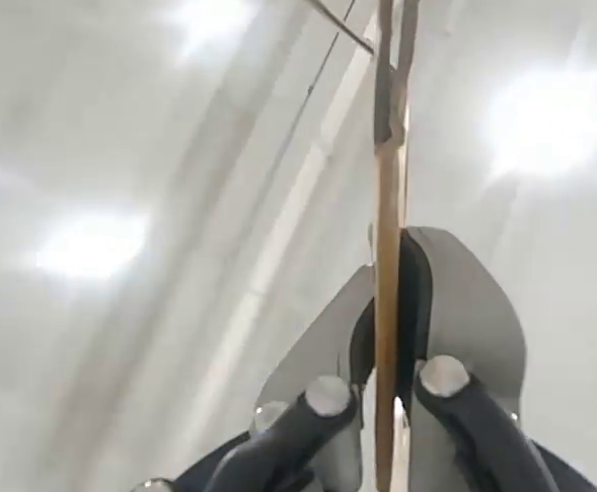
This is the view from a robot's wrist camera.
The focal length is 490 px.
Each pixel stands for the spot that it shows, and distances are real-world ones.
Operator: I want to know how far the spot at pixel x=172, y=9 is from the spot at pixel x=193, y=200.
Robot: 1.56 meters
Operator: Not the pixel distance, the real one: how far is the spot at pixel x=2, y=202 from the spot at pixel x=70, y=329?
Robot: 1.09 meters
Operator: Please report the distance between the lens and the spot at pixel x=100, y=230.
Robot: 3.81 meters
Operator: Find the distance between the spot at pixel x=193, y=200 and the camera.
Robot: 3.75 meters
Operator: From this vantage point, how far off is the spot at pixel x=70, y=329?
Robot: 3.71 meters
